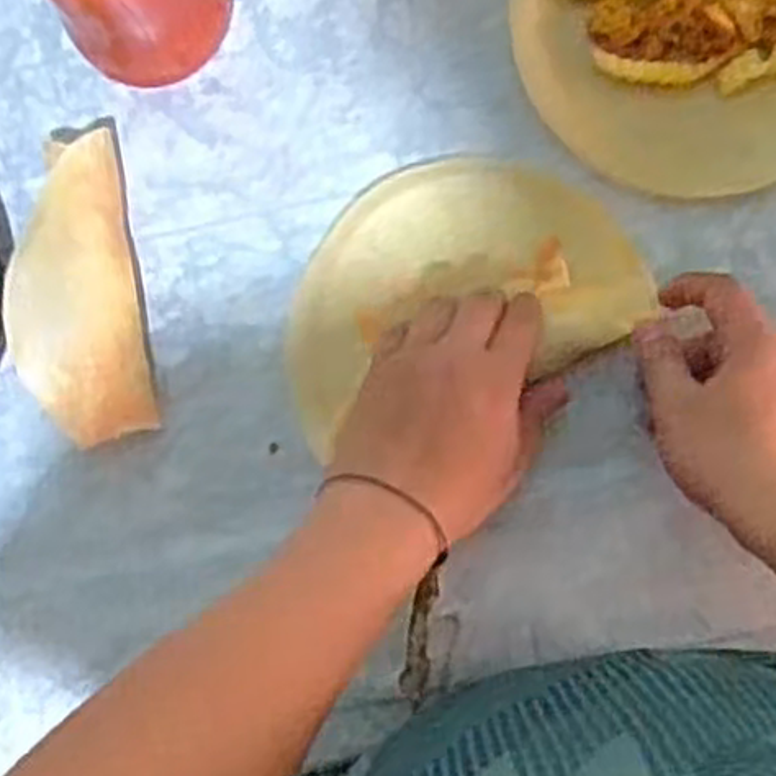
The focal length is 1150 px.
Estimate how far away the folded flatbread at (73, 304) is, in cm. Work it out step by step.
Opposite edges: (48, 140), (99, 448)
Real size ≈ 16.0 cm
Size in the image = √((99 - 48)² + (448 - 140)²) = 312 px
Distance = focal length · real size / size in the image = 1150 · 16.0 / 312 = 59.0 cm
